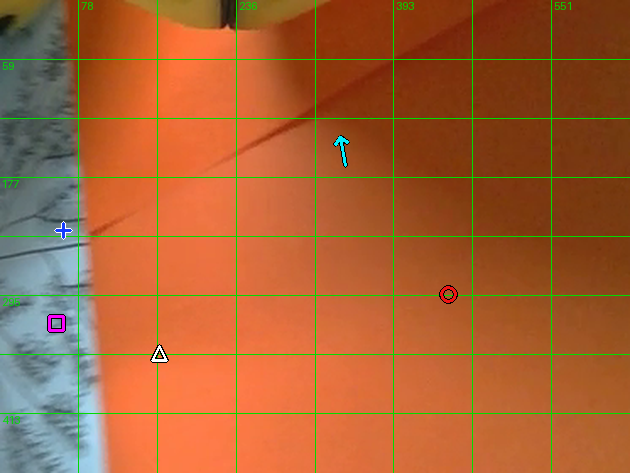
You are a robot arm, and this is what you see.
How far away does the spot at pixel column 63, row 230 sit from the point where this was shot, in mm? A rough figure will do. ~130 millimeters.
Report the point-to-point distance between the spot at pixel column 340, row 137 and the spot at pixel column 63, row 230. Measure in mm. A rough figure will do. ~67 millimeters.
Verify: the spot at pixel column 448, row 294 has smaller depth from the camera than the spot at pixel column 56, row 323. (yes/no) Yes.
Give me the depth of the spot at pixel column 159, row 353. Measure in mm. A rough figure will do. ~110 millimeters.
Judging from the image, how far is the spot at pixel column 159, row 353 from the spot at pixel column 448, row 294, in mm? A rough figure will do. ~53 millimeters.
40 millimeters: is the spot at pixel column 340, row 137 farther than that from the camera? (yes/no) Yes.
